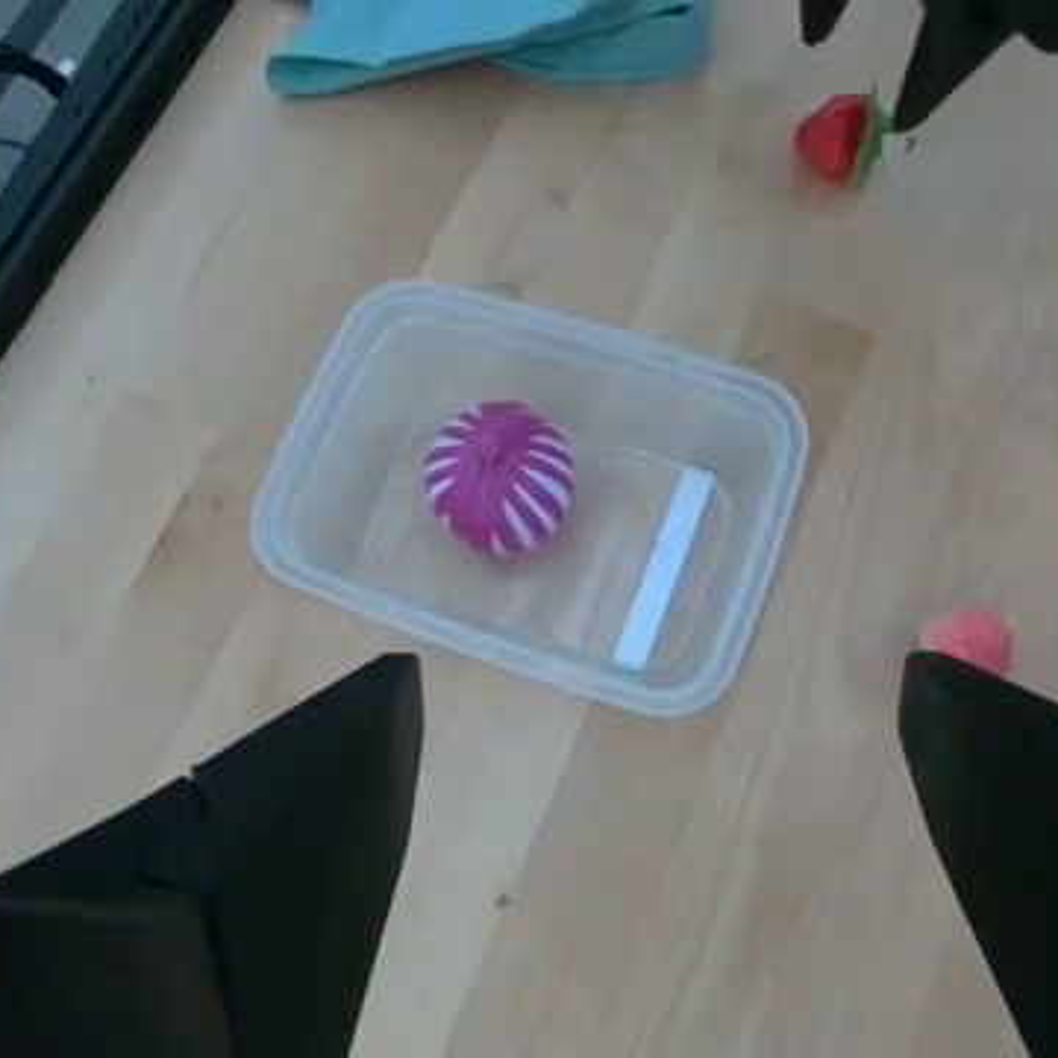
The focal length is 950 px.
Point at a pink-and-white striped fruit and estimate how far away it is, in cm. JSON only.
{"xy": [504, 480], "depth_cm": 33.1}
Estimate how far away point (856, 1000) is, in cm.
31.0
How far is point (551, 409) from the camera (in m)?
0.382
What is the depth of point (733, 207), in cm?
40.9
